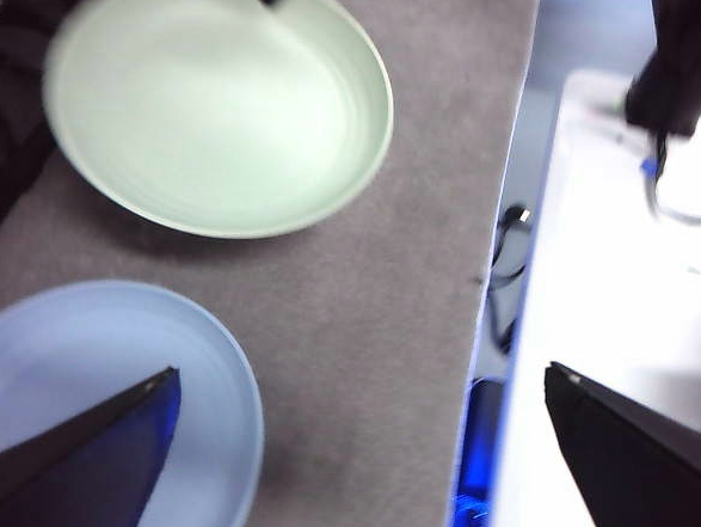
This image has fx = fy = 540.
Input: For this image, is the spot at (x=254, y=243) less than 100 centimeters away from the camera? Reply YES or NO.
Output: YES
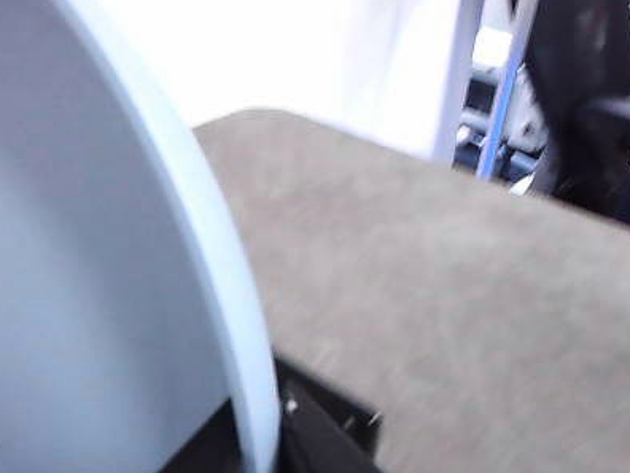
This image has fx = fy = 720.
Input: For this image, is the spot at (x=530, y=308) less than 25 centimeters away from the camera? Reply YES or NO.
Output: NO
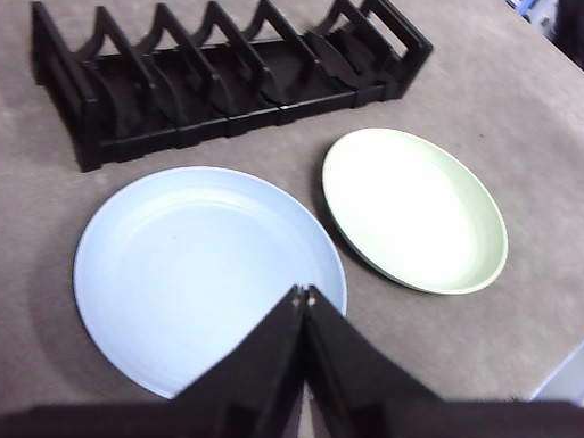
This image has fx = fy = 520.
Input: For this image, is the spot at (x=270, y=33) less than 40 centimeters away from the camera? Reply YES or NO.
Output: NO
